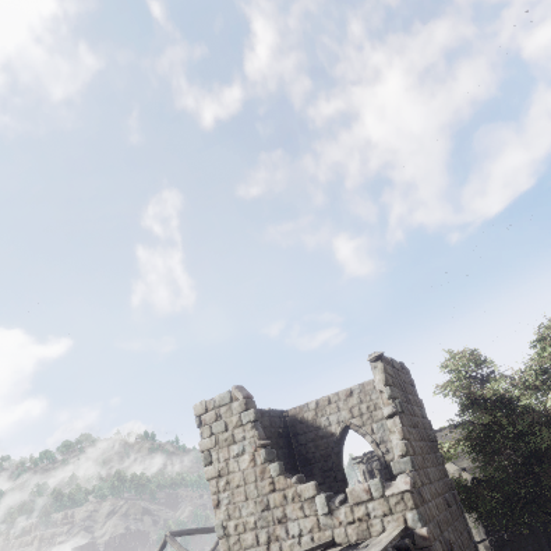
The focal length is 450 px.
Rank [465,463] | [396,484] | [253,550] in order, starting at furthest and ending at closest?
[465,463], [253,550], [396,484]

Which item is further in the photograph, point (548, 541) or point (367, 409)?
point (548, 541)

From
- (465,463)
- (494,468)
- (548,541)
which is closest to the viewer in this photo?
(494,468)

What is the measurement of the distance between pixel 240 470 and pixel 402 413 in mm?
5196

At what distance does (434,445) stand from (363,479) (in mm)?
20141

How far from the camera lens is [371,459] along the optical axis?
95.2 feet

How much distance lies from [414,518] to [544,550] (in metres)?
16.6

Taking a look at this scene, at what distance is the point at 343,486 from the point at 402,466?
20.0 ft

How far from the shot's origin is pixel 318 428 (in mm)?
17809

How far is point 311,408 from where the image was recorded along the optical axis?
18266mm

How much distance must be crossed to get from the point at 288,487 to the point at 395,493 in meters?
3.04

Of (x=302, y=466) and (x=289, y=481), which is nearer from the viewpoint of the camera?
(x=289, y=481)

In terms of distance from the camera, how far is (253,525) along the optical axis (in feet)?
39.7

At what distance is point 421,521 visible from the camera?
10190 mm

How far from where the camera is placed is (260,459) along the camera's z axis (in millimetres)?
12669

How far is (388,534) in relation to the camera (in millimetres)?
9651

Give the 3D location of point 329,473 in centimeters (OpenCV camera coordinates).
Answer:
(217, 819, 1697)

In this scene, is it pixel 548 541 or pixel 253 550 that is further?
pixel 548 541

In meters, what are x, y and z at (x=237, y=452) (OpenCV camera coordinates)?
(-1.14, 5.65, 13.10)

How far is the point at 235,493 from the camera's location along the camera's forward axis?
41.7 ft

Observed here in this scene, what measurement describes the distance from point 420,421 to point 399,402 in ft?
8.44

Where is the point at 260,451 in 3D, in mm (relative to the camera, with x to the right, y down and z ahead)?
(-451, 5460, 12763)

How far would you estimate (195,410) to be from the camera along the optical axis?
46.8 ft
